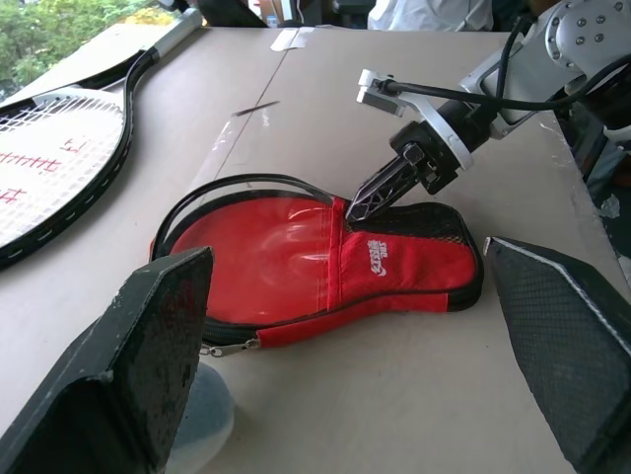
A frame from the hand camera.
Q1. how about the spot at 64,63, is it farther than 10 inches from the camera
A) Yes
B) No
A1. A) Yes

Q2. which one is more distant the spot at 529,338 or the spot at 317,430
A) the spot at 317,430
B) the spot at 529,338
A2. A) the spot at 317,430

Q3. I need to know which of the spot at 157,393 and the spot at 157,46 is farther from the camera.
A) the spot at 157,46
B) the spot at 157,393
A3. A) the spot at 157,46

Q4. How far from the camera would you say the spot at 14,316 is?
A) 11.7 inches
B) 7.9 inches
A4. A) 11.7 inches

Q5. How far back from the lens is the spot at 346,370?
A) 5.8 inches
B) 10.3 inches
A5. B) 10.3 inches

